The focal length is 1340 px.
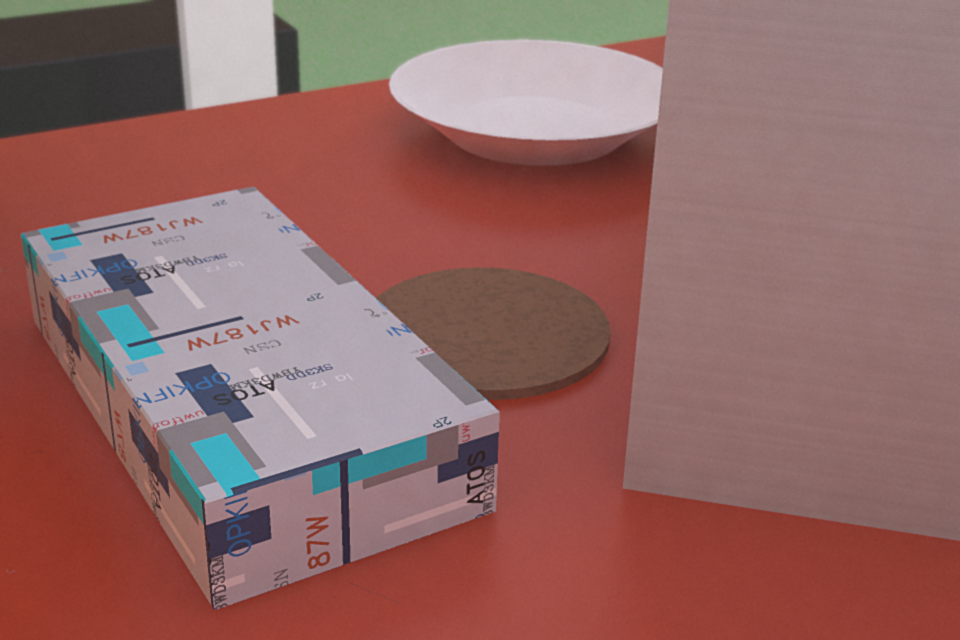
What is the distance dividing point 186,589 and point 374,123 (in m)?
0.36

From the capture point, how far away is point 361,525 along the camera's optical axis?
0.38 metres

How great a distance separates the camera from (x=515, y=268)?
545mm

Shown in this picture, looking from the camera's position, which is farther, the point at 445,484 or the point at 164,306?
the point at 164,306

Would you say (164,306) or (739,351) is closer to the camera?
(739,351)

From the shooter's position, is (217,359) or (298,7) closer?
(217,359)

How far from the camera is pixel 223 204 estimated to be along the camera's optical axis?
1.649ft

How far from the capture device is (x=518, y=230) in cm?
57.6

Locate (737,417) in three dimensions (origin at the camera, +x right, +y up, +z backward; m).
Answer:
(0.076, -0.029, -0.394)

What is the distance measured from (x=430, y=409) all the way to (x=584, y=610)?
7.1 cm

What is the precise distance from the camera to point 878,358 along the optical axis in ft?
1.23

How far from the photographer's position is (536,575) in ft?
1.24

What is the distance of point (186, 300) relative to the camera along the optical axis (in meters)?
0.44

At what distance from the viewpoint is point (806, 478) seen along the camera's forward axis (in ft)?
1.31

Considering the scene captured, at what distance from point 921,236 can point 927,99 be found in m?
0.04

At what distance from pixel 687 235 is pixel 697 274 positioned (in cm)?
1.2

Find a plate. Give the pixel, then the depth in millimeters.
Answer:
[532, 98], 708 millimeters

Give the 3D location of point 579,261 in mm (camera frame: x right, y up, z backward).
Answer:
(41, 24, -552)
